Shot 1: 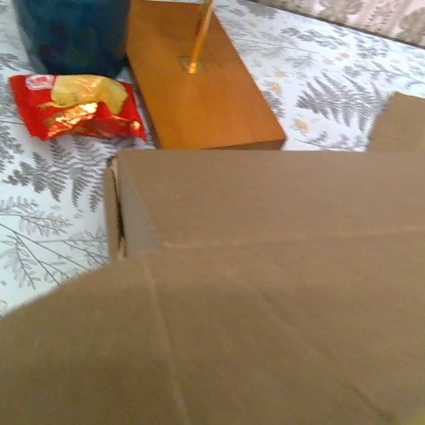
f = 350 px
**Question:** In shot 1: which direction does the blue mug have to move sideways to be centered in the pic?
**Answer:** Right

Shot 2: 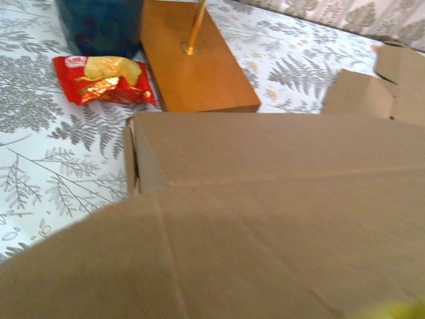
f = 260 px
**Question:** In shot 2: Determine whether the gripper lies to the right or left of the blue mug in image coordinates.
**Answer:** Right

